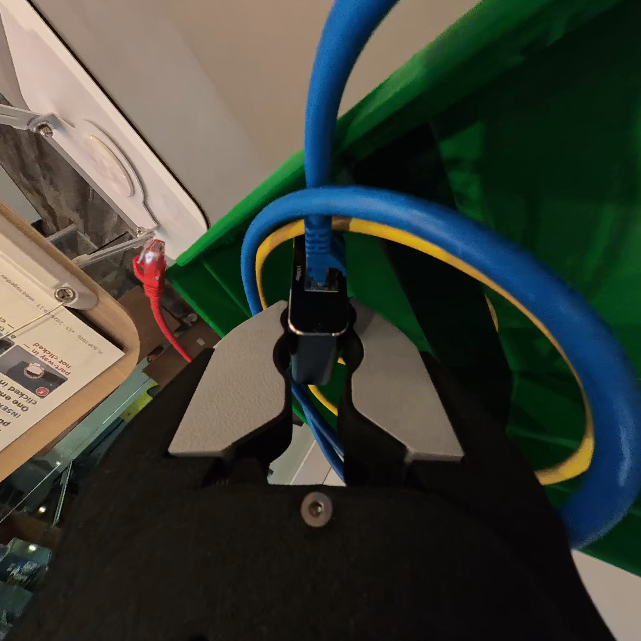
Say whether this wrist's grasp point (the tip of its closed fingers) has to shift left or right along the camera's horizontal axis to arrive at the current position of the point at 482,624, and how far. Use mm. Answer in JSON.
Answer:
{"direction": "right", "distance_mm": 24}

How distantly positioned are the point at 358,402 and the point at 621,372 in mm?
51

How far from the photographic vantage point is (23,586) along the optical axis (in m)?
2.632

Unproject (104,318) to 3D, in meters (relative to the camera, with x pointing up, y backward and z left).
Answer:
(0.001, -0.221, 0.177)

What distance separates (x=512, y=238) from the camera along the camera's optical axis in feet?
0.474

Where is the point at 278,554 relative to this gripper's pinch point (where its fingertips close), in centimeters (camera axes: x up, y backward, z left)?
(-4.7, 10.0, 0.6)

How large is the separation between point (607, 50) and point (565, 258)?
8.2cm

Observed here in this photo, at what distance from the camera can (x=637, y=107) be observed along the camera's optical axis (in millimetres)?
95

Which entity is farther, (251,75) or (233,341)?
(251,75)

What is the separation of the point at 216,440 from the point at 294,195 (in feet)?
0.208

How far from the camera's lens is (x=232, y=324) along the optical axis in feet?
0.669

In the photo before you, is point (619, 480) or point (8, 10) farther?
point (8, 10)

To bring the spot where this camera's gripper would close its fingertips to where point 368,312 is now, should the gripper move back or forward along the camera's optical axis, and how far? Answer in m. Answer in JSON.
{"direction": "back", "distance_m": 0.029}

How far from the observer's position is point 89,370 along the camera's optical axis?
0.219 m

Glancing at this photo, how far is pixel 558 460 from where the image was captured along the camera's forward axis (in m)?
0.159

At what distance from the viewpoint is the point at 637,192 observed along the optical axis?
11.0 cm

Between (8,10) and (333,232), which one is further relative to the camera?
(8,10)

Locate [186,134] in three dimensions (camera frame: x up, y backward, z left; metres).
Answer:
(0.150, -0.217, 0.108)

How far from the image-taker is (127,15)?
17.2 centimetres

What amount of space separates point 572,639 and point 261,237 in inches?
4.04

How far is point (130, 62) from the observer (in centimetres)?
19.7

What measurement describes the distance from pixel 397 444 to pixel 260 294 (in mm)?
93

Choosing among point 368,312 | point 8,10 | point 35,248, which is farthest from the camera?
point 8,10

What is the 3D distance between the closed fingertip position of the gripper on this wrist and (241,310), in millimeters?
88

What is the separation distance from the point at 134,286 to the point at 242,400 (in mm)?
3395

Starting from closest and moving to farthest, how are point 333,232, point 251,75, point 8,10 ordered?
point 333,232, point 251,75, point 8,10

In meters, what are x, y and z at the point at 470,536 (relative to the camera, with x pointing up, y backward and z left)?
(-0.037, -0.046, -0.026)
